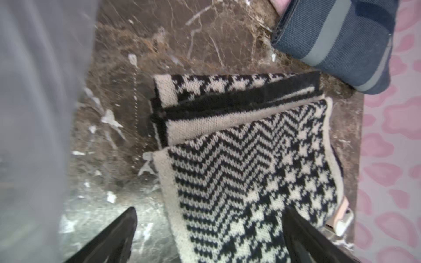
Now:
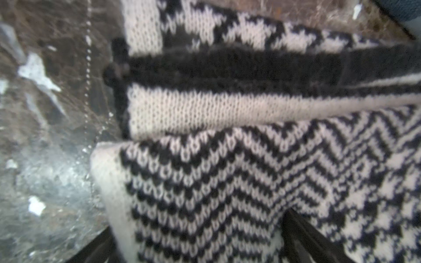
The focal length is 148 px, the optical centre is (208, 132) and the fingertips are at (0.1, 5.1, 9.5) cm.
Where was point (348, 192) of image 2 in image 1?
[282, 156]
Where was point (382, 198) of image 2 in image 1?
[302, 157]
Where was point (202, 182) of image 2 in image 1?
[206, 159]
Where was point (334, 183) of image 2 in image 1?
[273, 152]
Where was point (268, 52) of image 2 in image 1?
[226, 93]
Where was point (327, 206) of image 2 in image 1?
[273, 166]
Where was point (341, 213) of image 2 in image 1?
[282, 169]
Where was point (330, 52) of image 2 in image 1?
[257, 87]
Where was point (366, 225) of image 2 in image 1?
[297, 173]
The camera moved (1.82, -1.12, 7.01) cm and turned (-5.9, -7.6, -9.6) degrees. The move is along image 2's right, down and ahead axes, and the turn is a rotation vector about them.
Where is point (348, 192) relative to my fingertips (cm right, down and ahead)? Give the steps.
Match in image 1: (282, 156)
Lens distortion: small
With the camera's turn undone = (282, 156) rotated by (5.9, 7.6, 9.6) degrees = (303, 156)
Disparity in x = 303 - 348 = -45 px
Pixels from centre = 303 - 208 = 95 px
Depth = (focal length × move right - pixels from centre × move ahead) / disparity = (148 × 1.82 - 95 × 7.01) / (-45) = (269.36 - 665.95) / (-45) = -396.59 / (-45) = 8.8 cm
Right of the camera ≈ 8.4 cm
Down from the camera ≈ 3.4 cm
From the fingertips = (right, down, depth) - fingertips = (8.4, 3.4, 8.8) - (0.1, 5.1, 9.5) = (8.3, -1.7, -0.7) cm
Between the fingers? no
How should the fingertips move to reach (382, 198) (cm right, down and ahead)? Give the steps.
Match in image 1: (302, 157)
Lens distortion: small
With the camera's turn undone = (302, 157) rotated by (5.9, 7.6, 9.6) degrees = (325, 161)
Disparity in x = 325 - 382 = -57 px
Pixels from centre = 325 - 208 = 117 px
Depth = (focal length × move right - pixels from centre × move ahead) / disparity = (148 × 1.82 - 117 × 7.01) / (-57) = (269.36 - 820.17) / (-57) = -550.81 / (-57) = 9.7 cm
Right of the camera ≈ 11.5 cm
Down from the camera ≈ 4.1 cm
From the fingertips = (right, down, depth) - fingertips = (11.5, 4.1, 9.7) - (0.1, 5.1, 9.5) = (11.4, -1.0, 0.2) cm
Between the fingers? no
